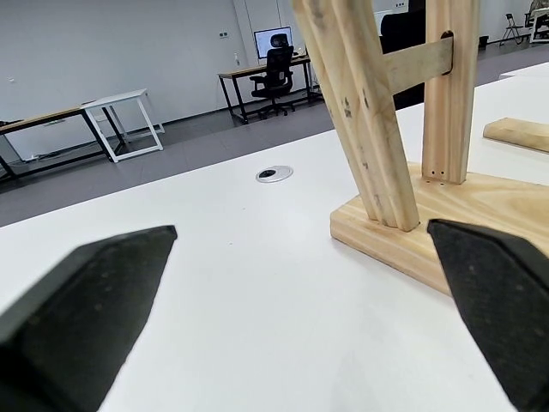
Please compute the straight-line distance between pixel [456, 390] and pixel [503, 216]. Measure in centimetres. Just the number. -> 14.1
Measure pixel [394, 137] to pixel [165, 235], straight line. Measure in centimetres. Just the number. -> 15.3
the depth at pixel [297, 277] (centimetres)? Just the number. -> 22.1
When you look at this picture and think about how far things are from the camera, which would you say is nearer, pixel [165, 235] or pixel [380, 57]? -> pixel [165, 235]
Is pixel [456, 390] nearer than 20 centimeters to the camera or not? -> Yes.
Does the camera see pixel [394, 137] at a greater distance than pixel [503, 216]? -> No.
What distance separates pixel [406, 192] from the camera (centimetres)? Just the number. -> 19.2
